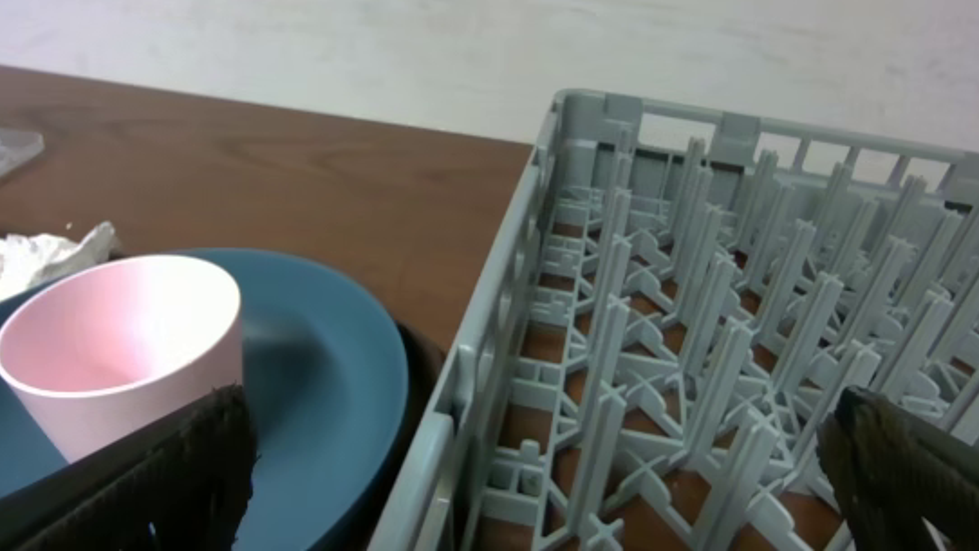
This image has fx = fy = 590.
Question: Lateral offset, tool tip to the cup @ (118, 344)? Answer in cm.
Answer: left 17

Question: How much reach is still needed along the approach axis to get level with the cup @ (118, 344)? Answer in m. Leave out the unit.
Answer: 0.12

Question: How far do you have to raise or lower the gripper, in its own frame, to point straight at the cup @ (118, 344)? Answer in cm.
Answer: down 7

